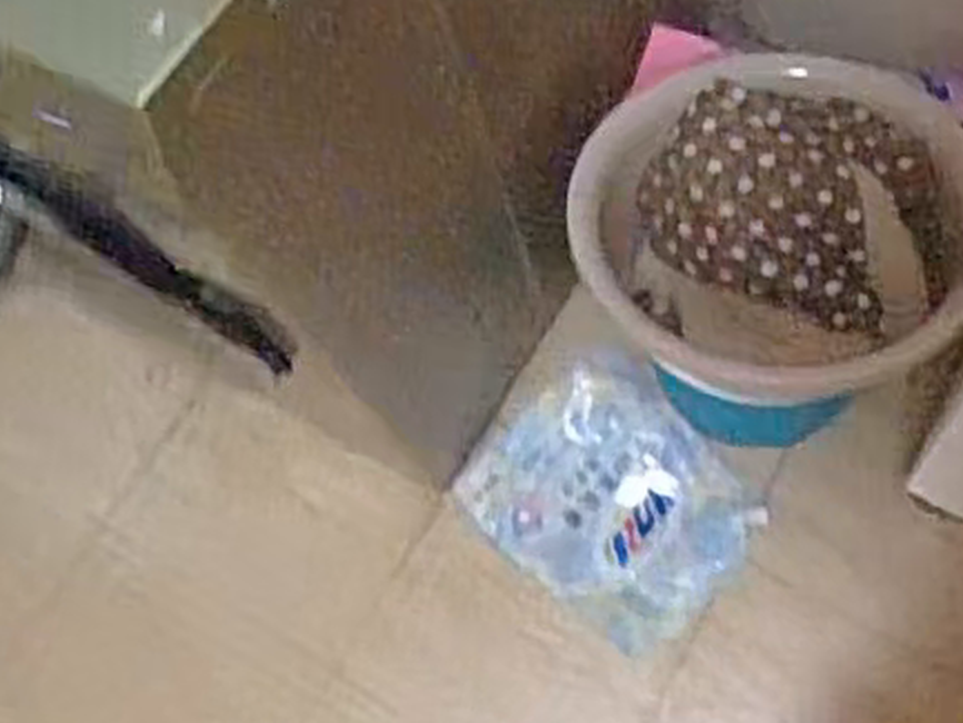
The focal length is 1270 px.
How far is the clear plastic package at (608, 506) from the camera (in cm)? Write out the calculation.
Edge pixels: (515, 405), (710, 602)
Actual span ≈ 28.6 cm
Span in the image = √((710 - 515)² + (602 - 405)²) = 277 px
Depth = focal length × actual span / span in the image = 1270 × 28.6 / 277 = 131.1 cm
